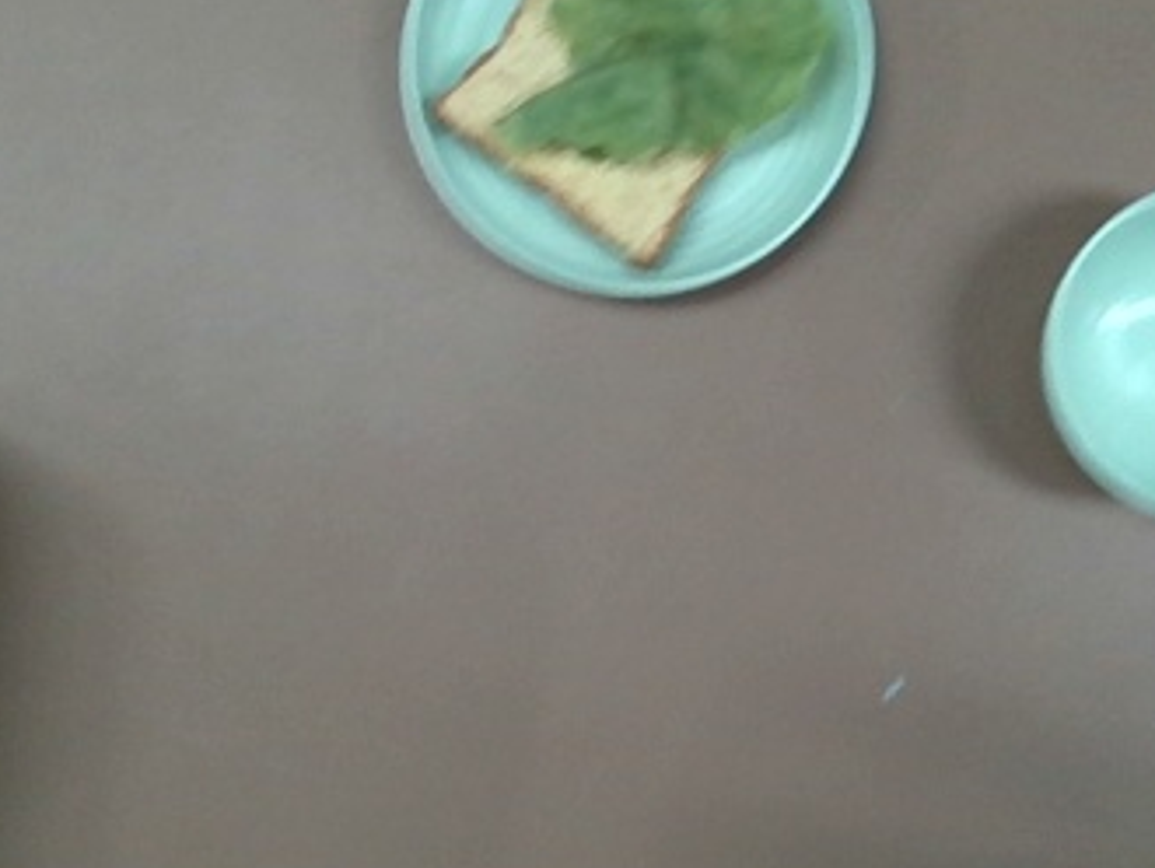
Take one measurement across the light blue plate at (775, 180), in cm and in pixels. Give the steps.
Real size ≈ 20.6 cm
Edge pixels: (400, 61), (873, 61)
Apparent size = 873 - 400 = 473 px
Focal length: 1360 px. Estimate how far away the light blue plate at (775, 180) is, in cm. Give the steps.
Distance from the camera = focal length · real size / apparent size = 1360 · 20.6 / 473 = 59.2 cm
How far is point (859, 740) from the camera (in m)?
0.599
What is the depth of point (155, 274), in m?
0.607
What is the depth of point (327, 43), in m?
0.606
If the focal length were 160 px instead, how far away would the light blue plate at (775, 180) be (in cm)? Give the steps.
Distance from the camera = focal length · real size / apparent size = 160 · 20.6 / 473 = 7.0 cm
